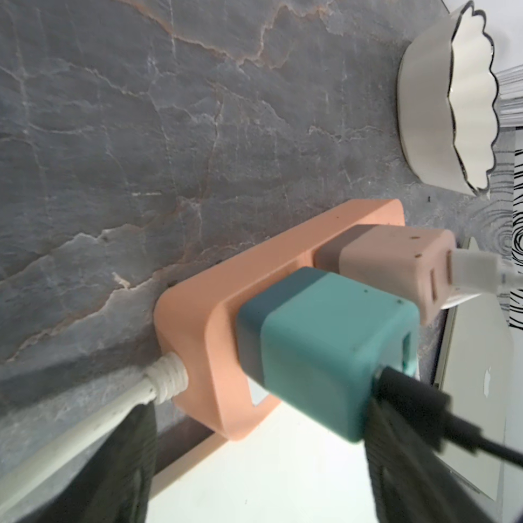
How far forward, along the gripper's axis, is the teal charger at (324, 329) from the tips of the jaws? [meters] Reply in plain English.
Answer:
The remaining forward travel before the fingers are even with the teal charger at (324, 329) is 0.015 m.
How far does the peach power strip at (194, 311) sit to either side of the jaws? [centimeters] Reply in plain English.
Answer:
The lateral shift required before the jaws line up with the peach power strip at (194, 311) is 2.0 cm to the left.
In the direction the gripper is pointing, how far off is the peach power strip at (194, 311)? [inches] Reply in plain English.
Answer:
Along the gripper's pointing direction, the peach power strip at (194, 311) lies ahead of the fingertips by 1.2 in.
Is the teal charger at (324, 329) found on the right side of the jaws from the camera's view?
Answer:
yes
